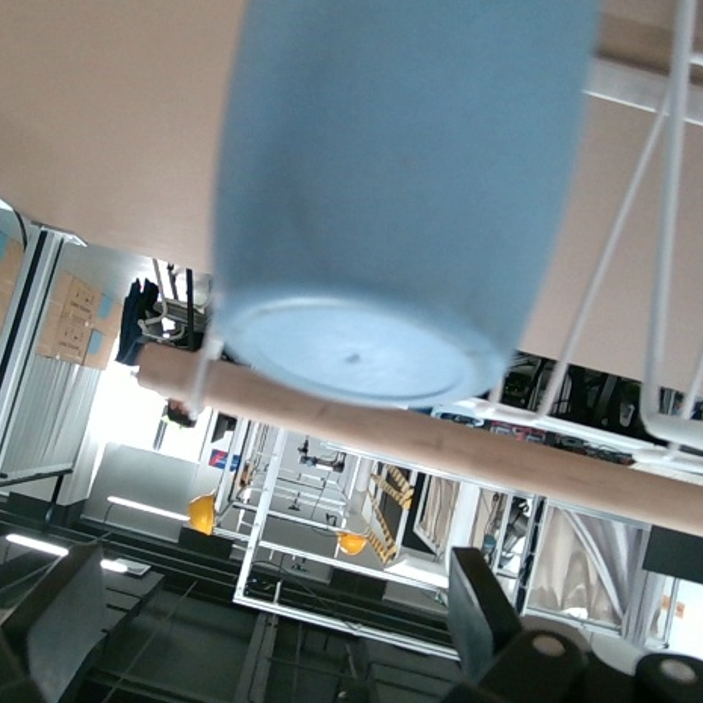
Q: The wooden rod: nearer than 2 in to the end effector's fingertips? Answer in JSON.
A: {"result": false}
